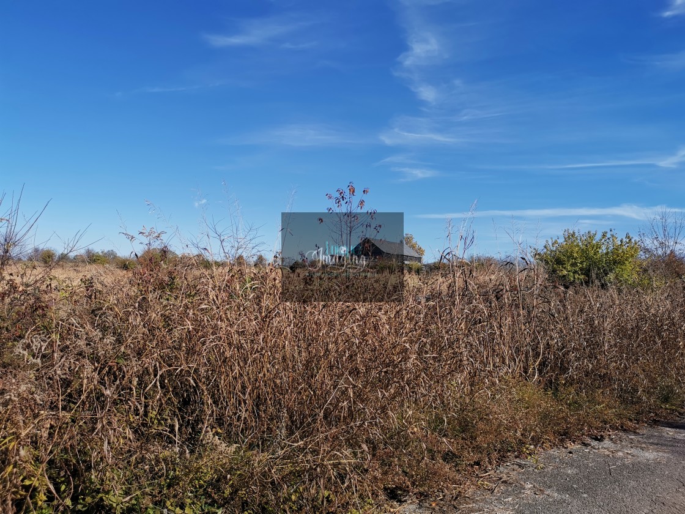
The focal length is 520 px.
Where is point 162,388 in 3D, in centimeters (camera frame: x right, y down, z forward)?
(-145, 106, 425)

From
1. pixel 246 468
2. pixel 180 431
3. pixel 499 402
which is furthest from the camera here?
pixel 499 402

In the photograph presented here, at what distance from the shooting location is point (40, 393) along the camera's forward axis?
3.50m

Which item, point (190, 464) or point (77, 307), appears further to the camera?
point (77, 307)

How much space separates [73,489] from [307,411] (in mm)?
1661

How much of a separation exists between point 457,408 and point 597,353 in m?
3.01

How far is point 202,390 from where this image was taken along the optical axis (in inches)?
165

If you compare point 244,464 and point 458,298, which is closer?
point 244,464

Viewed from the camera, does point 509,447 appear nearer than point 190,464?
No

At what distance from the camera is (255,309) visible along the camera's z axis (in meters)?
4.62

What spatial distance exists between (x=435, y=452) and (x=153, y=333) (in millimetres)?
2582

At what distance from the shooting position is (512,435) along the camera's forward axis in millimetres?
4996

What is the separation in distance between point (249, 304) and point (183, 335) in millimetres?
602

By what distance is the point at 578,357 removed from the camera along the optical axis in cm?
690

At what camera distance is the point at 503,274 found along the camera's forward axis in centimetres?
727

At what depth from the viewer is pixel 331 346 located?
434 centimetres

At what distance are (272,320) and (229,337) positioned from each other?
1.36 feet

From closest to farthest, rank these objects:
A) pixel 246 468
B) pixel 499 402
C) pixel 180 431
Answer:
pixel 246 468 < pixel 180 431 < pixel 499 402

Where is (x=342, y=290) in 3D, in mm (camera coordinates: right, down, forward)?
(3, 376, 5820)

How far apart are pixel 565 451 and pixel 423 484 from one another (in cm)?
188

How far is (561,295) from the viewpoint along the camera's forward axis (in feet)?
25.6

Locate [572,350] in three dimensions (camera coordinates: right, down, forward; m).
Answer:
(3.01, 1.22, 6.87)

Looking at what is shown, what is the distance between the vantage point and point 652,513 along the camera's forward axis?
3.89m
